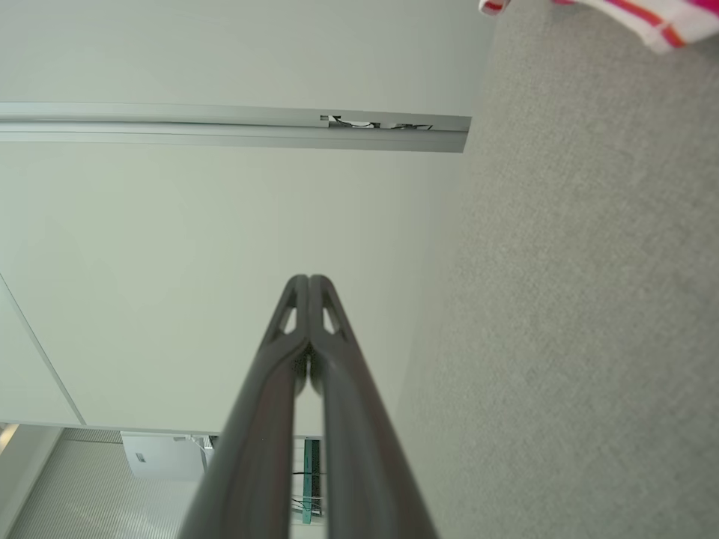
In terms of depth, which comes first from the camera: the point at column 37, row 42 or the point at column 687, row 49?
The point at column 687, row 49

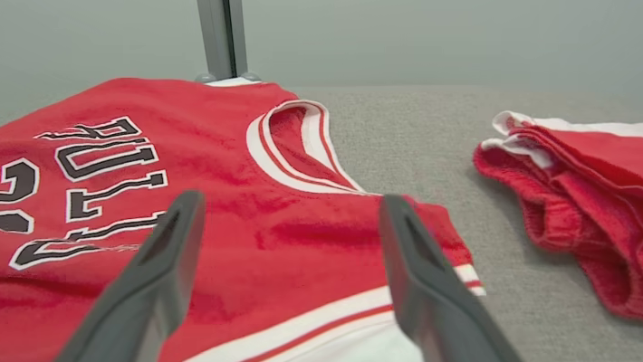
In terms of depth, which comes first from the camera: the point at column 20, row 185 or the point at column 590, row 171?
The point at column 590, row 171

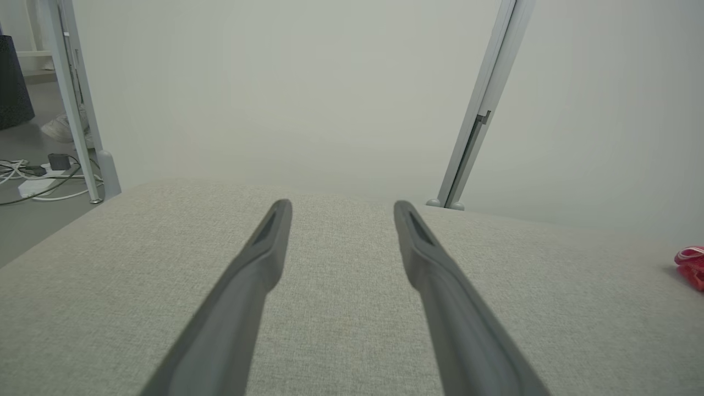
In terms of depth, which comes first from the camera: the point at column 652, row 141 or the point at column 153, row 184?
The point at column 153, row 184

